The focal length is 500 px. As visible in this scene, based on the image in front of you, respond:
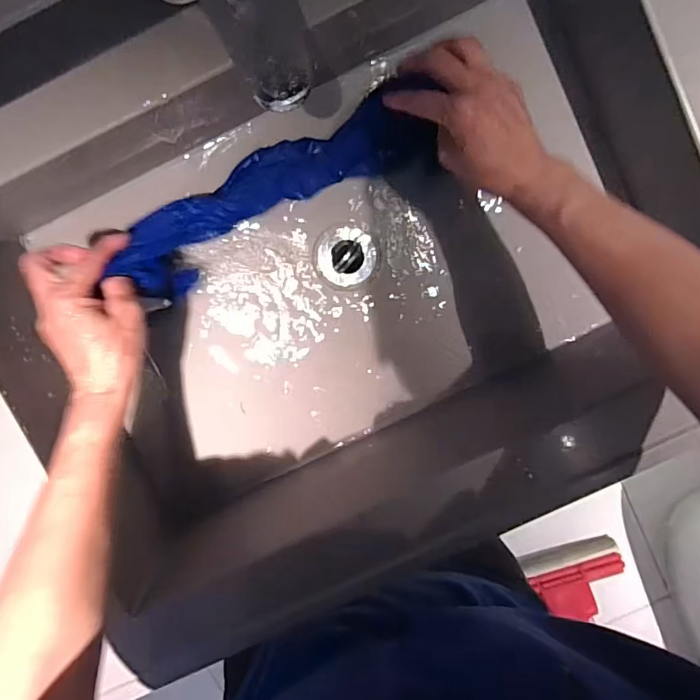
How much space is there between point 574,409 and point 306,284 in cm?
31.3

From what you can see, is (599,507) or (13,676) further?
(599,507)

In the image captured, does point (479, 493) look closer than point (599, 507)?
Yes

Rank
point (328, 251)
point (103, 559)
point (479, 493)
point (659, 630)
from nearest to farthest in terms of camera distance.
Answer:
point (103, 559)
point (479, 493)
point (328, 251)
point (659, 630)

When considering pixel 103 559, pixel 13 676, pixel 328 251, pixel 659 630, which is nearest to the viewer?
pixel 13 676

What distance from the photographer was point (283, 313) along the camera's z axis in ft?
1.790

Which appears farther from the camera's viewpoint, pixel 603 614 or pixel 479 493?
pixel 603 614

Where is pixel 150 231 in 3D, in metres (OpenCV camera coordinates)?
(-0.182, -0.108, 0.435)

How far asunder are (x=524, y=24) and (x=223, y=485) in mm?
588

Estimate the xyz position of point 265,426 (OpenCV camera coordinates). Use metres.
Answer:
(-0.097, 0.085, 0.571)

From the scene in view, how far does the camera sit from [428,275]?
542 millimetres

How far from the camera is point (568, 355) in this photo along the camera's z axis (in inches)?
21.73

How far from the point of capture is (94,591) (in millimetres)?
336

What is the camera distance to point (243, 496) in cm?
56.6

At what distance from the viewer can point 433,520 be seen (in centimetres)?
44.5

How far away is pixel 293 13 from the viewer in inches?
13.82

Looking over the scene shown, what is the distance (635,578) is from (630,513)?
0.164 meters

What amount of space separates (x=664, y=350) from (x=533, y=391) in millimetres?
249

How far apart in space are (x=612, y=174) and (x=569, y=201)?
0.217m

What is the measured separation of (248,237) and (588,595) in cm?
127.2

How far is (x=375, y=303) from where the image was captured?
0.547 meters

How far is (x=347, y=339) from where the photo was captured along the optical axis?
1.819 ft

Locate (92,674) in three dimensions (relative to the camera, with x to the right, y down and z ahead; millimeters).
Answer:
(-166, 206, 331)
